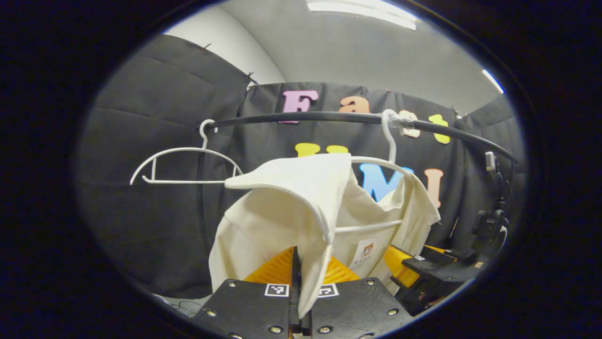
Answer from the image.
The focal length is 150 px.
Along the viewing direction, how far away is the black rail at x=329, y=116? 0.235 m
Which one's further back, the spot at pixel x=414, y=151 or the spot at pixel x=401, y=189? The spot at pixel x=414, y=151
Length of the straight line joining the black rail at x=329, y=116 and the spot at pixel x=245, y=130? 0.966 m
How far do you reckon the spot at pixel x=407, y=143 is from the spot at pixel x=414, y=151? 0.077 m
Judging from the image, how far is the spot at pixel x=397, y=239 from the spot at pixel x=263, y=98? 1.327 m
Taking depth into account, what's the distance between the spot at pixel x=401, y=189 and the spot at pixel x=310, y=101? 1.026 m
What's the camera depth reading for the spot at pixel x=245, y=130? 1.046 m
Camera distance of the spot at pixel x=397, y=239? 0.197 m
